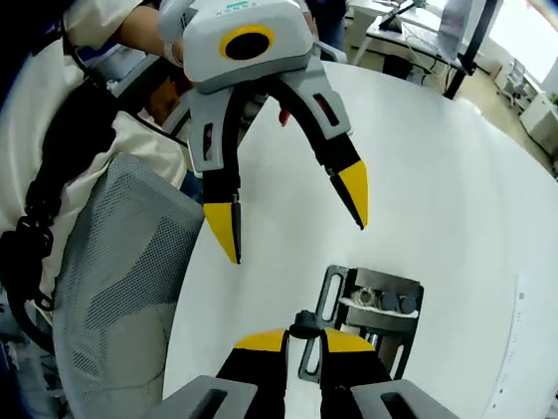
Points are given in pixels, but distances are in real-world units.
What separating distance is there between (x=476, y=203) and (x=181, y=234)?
506 millimetres

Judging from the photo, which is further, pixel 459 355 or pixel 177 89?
pixel 177 89

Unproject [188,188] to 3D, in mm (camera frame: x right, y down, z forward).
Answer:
(-163, -40, 354)

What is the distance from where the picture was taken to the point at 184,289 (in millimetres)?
260

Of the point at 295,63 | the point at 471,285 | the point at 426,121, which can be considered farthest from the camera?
the point at 426,121

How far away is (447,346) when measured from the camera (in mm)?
178

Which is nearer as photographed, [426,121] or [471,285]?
[471,285]

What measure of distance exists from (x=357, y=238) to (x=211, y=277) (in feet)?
0.66

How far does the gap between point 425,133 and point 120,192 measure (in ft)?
1.68

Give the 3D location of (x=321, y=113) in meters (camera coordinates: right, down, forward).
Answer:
(0.027, -0.064, 0.128)

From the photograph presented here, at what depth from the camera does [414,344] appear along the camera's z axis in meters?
0.19

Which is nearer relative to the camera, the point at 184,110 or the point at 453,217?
the point at 453,217

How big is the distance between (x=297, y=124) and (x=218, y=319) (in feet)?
1.09

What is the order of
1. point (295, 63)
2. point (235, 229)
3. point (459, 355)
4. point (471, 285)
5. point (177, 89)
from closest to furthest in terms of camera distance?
point (295, 63) < point (235, 229) < point (459, 355) < point (471, 285) < point (177, 89)

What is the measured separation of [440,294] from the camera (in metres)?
0.21

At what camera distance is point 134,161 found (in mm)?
209

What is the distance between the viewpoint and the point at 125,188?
20.8 centimetres

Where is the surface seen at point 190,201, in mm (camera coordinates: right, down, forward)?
(-128, -14, 287)

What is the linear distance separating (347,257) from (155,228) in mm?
261

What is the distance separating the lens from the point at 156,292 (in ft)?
0.88

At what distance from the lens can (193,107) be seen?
125mm

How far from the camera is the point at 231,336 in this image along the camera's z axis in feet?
0.75

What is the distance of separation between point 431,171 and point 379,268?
20.2cm
